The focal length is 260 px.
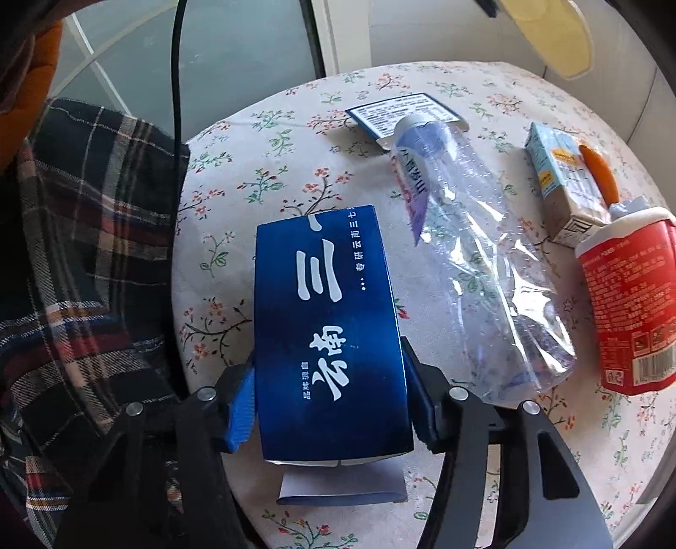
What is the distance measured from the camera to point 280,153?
193mm

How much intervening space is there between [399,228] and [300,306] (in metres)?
0.086

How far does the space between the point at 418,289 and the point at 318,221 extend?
0.210 ft

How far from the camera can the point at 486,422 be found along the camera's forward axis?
2.12 inches

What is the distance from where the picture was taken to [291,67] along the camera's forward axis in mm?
350

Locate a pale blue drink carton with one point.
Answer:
(558, 182)

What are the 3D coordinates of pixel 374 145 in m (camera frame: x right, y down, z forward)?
(0.032, -0.104, 0.183)

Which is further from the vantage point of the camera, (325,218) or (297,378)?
(325,218)

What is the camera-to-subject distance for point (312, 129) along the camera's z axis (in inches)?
7.99

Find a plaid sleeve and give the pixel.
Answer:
[85, 254]

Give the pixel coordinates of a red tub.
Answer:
(630, 313)

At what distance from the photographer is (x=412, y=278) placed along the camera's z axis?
134mm

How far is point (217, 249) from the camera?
0.159 meters

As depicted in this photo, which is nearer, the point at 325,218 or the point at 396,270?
the point at 325,218

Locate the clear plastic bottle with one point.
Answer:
(478, 270)

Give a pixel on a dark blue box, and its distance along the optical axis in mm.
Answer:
(328, 330), 87 mm

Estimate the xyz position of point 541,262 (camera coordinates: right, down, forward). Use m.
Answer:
(0.131, -0.011, 0.125)

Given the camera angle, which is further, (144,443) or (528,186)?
(528,186)

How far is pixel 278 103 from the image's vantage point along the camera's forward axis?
23.9cm

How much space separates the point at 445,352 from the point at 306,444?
0.079 metres

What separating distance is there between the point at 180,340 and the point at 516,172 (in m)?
0.270

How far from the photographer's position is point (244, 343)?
13.0 centimetres

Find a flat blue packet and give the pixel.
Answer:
[406,112]
